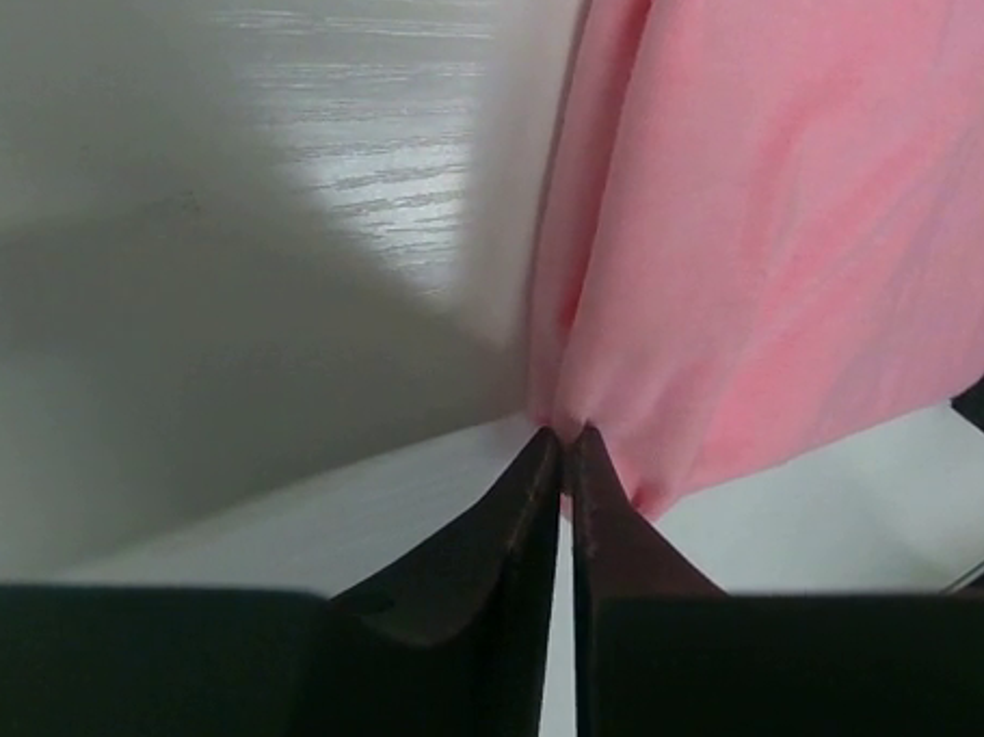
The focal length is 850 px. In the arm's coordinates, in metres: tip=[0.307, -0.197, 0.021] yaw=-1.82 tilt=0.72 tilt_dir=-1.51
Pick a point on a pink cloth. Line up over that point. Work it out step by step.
Pink cloth: pixel (881, 145)
Where the gripper would land: (534, 414)
Gap right in the picture ~ 0.081 m
Gap up in the picture ~ 0.032 m
Picture right, in the arm's axes = (cos(yaw), sin(yaw)) = (cos(-1.82), sin(-1.82)) = (-0.247, -0.969)
Picture up, in the arm's axes = (-sin(yaw), cos(yaw)) = (0.969, -0.247)
Move = gap right * picture right + gap up * picture up = 0.081 * (-0.247, -0.969) + 0.032 * (0.969, -0.247) = (0.011, -0.086) m
Goal = tip + move = (0.307, -0.197) + (0.011, -0.086) = (0.318, -0.283) m
Distance to move = sqrt(0.011**2 + (-0.086)**2) = 0.087 m
Lined up before the move (within 0.02 m)? 0.087 >= 0.02, so no
